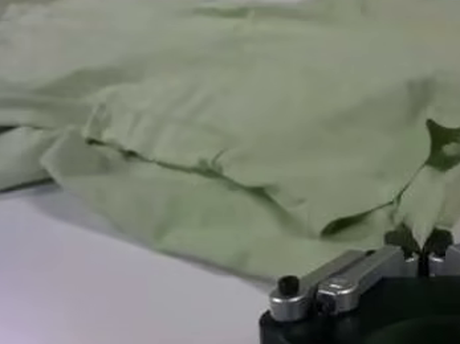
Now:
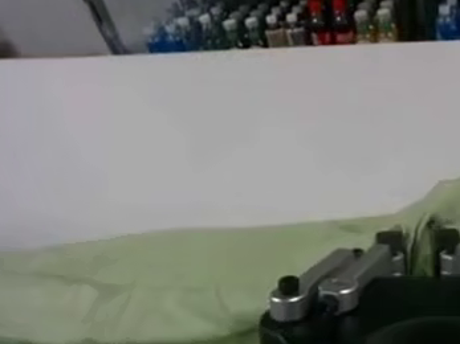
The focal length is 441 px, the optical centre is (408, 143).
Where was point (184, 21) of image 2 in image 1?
out of view
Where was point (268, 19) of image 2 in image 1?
out of view
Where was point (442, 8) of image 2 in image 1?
out of view
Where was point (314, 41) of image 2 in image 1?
out of view
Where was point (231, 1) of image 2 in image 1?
out of view
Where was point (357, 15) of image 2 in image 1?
out of view
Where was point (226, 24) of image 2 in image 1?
out of view
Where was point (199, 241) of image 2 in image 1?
[113, 202]
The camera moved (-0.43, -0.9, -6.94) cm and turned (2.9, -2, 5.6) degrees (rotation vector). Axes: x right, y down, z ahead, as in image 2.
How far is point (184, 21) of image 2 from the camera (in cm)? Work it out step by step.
Same point in image 1: out of view, so can't triangulate
Estimated depth ~ 139.4 cm
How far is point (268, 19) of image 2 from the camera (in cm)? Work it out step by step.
Same point in image 1: out of view, so can't triangulate
Estimated depth ~ 135.8 cm
